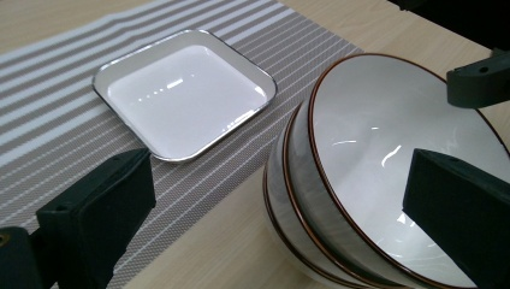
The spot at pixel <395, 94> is 105 mm above the table.
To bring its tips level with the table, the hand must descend 118 mm.
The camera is 215 mm above the table.
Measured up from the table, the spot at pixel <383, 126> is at 86 mm.
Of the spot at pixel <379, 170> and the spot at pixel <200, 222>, the spot at pixel <379, 170> is higher.
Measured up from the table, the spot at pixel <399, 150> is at 77 mm.
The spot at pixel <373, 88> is 108 mm above the table.
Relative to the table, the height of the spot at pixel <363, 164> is 67 mm.
